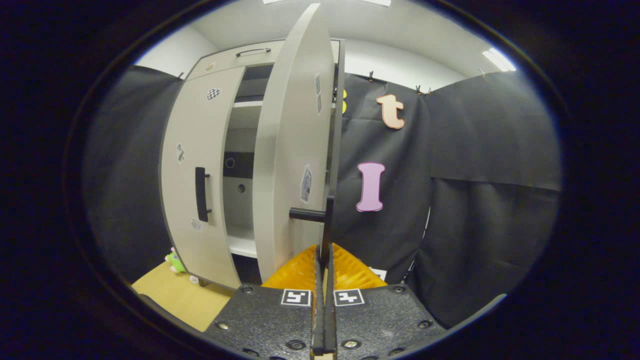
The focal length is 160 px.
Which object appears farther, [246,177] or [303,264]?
[246,177]

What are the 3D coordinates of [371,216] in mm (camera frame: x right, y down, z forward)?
(303, 227, 922)

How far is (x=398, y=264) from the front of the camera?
0.98 metres

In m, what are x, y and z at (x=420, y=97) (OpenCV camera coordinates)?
(0.737, -0.733, 0.859)

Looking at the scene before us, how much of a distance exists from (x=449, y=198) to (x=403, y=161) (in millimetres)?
394

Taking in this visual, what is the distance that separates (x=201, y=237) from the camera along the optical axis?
0.35m

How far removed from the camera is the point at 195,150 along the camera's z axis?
0.31m

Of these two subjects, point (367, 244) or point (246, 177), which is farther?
point (367, 244)

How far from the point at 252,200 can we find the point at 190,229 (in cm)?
35.4

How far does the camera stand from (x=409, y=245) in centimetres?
94.7

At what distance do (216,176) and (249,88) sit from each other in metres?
0.43

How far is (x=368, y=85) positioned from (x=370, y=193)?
82.2 centimetres

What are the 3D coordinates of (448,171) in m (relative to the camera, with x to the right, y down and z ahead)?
(0.738, -0.080, 0.721)

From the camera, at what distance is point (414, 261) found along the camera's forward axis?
0.95 m

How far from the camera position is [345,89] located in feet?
2.81

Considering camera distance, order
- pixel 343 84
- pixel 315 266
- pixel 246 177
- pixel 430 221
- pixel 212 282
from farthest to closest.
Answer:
pixel 430 221 → pixel 246 177 → pixel 212 282 → pixel 343 84 → pixel 315 266

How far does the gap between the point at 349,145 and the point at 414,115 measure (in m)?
0.56

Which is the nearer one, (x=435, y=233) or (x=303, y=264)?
(x=303, y=264)

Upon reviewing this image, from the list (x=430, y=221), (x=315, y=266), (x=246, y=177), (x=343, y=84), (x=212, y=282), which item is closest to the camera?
(x=315, y=266)

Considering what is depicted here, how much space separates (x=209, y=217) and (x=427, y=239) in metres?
1.20

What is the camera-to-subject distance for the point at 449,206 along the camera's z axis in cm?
71.4

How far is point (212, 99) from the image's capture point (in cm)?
29.8

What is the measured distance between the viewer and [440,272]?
0.66 metres
